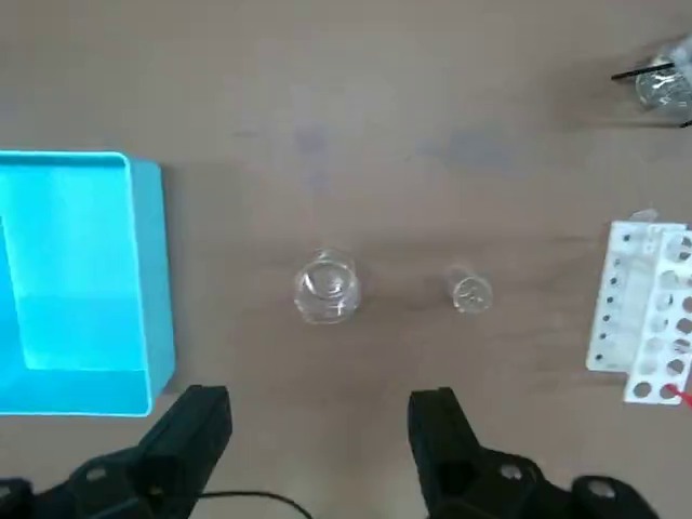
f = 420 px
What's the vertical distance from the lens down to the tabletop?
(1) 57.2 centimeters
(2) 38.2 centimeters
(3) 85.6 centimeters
1

